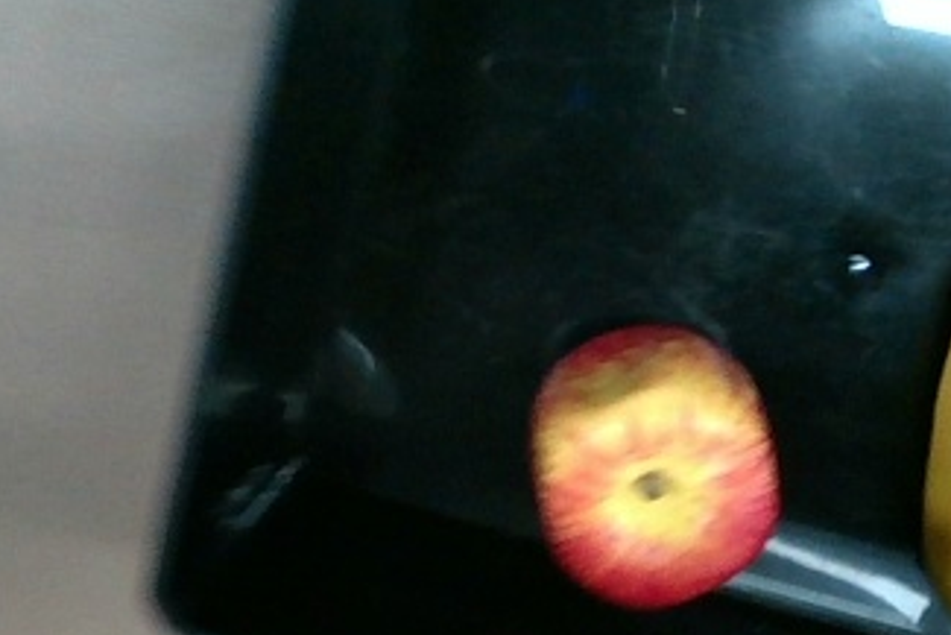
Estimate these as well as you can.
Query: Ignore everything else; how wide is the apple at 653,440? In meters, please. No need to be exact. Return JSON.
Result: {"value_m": 0.06}
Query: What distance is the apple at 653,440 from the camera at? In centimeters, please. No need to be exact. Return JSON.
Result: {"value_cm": 29}
